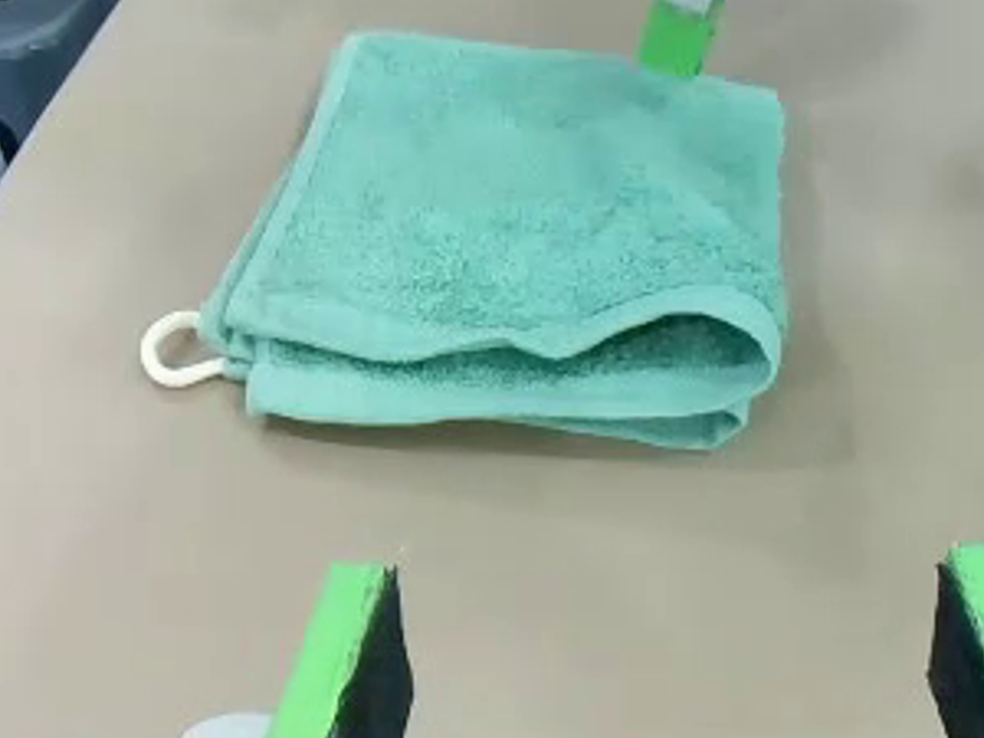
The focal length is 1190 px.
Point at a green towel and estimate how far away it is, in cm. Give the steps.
Location: (510, 234)
Endpoints: (258, 220), (778, 257)
Size in pixels = √((778 - 258)² + (257 - 220)²) = 521 px
Real size ≈ 18.3 cm
Depth = focal length × real size / size in pixels = 1190 × 18.3 / 521 = 41.8 cm
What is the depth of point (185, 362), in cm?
36.5
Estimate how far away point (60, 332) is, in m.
0.364
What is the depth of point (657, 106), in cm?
46.9
